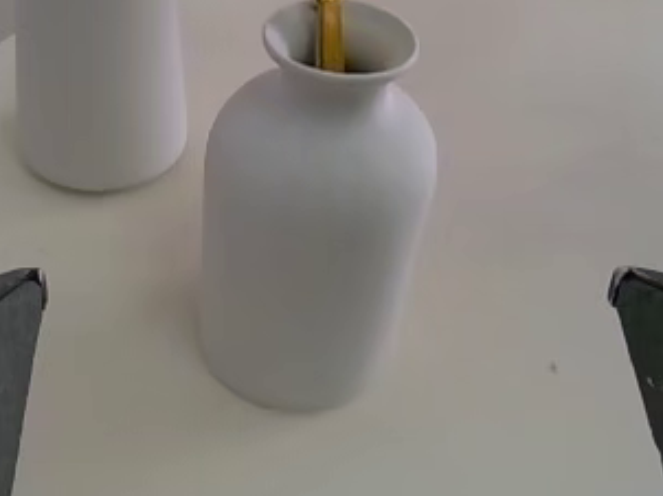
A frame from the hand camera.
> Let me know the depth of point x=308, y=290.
28.5 centimeters
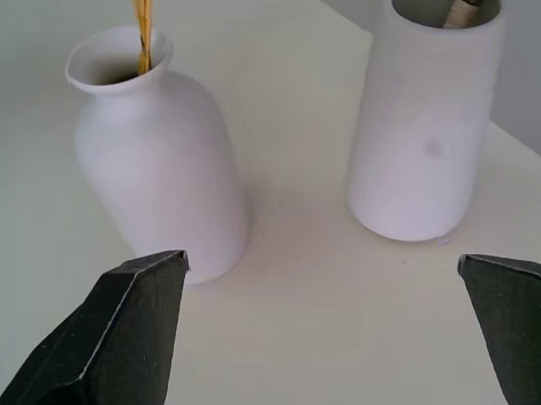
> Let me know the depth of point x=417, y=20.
22.5 centimeters
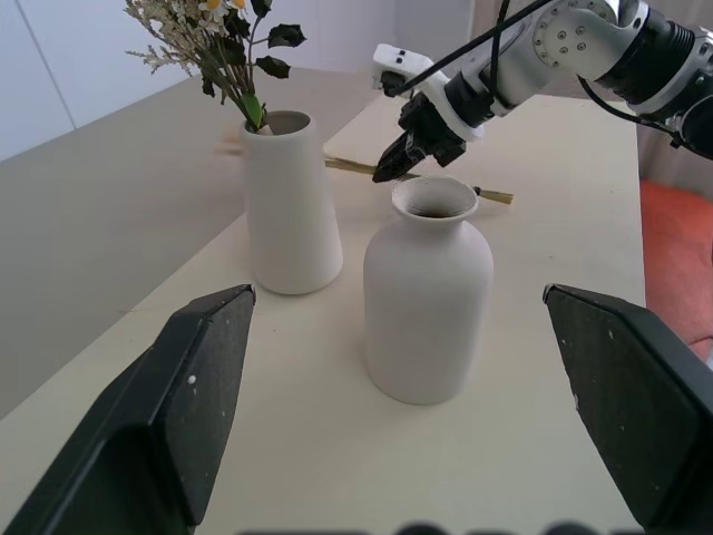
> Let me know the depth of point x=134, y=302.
38.3 centimeters
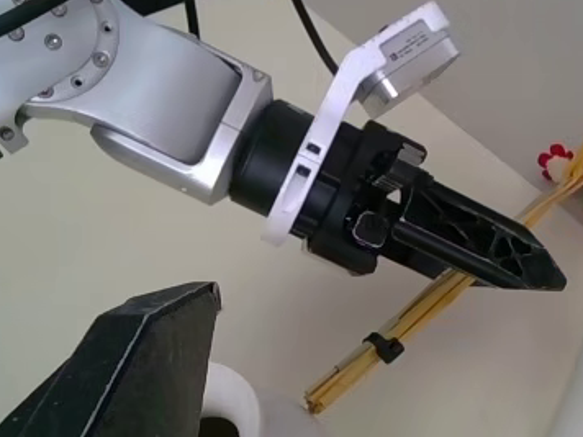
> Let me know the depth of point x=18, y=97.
23.3 centimeters
